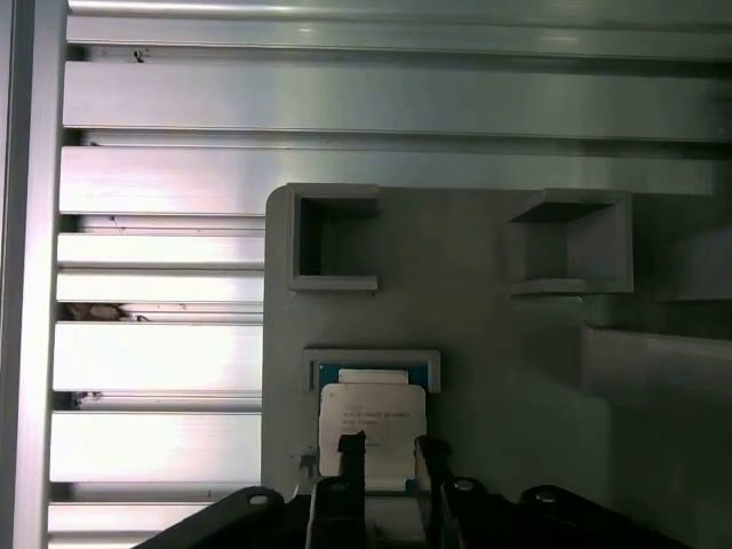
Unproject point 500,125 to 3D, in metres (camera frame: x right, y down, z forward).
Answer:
(0.063, -0.072, 0.211)

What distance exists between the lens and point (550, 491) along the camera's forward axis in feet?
0.35

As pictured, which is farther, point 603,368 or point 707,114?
point 707,114

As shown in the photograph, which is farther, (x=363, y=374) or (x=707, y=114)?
(x=707, y=114)

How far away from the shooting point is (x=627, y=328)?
0.20 metres

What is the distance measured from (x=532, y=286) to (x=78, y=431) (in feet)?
0.67

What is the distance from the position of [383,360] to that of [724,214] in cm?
17.3

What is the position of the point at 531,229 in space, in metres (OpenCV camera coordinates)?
(0.074, -0.023, 0.202)

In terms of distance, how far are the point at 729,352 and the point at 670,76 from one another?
0.16 m

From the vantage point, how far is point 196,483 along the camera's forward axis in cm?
20.1

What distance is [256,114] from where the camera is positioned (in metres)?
0.21

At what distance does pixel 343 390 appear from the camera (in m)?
0.18

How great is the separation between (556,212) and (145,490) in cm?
21.4

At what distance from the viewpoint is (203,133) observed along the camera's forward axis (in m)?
0.21

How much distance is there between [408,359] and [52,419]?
0.526 ft

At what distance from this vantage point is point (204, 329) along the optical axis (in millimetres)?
202

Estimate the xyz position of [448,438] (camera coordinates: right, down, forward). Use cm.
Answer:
(3.6, 6.9, 19.7)

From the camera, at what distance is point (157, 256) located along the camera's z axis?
8.05 inches

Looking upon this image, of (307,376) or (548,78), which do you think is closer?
(307,376)

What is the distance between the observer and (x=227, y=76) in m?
0.21

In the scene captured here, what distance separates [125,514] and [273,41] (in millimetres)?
225
